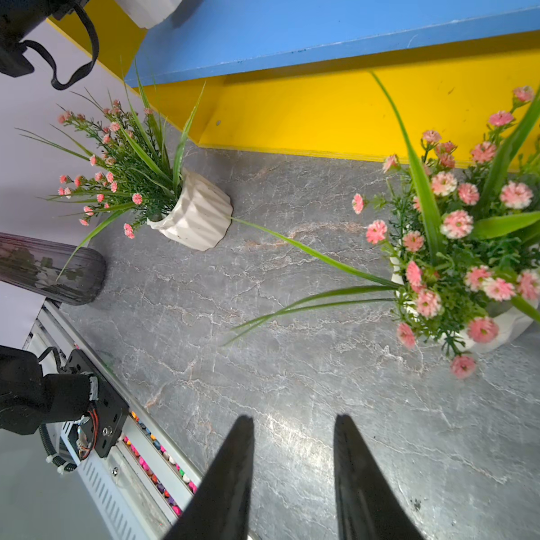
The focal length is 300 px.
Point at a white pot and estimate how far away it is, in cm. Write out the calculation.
Location: (196, 223)
Endpoints: (176, 241), (215, 186)
Size in the image = √((215 - 176)² + (241 - 186)²) = 67 px
True size ≈ 8.5 cm
Distance = focal length · true size / size in the image = 300 · 8.5 / 67 = 38.1 cm
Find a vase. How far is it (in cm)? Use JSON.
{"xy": [22, 261], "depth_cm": 47.0}
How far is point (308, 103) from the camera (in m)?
0.398
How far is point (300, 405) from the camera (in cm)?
29.9
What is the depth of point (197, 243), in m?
0.413
